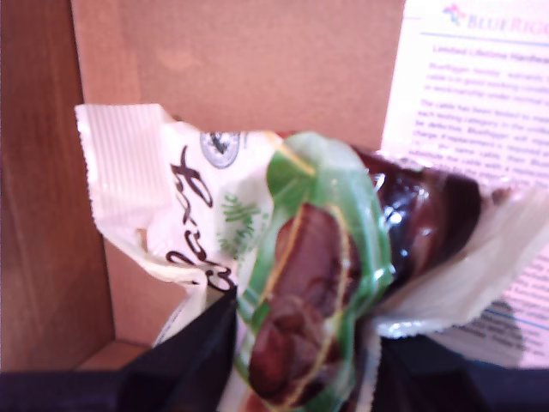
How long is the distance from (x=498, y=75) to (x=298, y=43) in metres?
0.06

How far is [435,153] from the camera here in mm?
126

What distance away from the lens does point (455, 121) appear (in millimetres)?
123

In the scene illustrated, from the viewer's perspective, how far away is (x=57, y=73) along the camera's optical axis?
0.500 ft

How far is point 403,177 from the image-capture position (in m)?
0.09

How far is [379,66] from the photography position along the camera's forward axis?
0.13 meters

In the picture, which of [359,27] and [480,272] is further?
[359,27]

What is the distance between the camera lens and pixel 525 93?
0.11 metres

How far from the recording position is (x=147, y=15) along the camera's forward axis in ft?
0.49

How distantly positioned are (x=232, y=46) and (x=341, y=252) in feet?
0.31

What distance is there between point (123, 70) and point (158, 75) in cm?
1.7

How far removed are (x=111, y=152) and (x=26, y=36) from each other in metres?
0.06

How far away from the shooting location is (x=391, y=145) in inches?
5.12

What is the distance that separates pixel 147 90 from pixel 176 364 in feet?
0.38

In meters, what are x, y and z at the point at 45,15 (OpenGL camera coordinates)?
(-0.089, 0.074, -0.146)

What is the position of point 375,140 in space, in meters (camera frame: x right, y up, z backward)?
(0.032, 0.024, -0.132)

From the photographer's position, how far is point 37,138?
0.14 meters

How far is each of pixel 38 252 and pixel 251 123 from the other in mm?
92

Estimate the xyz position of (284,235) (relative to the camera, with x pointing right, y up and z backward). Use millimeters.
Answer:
(1, -6, -91)

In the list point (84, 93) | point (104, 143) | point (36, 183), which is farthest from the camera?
point (84, 93)

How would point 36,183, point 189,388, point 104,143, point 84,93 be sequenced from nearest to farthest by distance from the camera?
point 189,388 < point 104,143 < point 36,183 < point 84,93

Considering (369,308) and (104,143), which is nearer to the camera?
(369,308)

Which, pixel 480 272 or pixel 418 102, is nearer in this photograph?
pixel 480 272
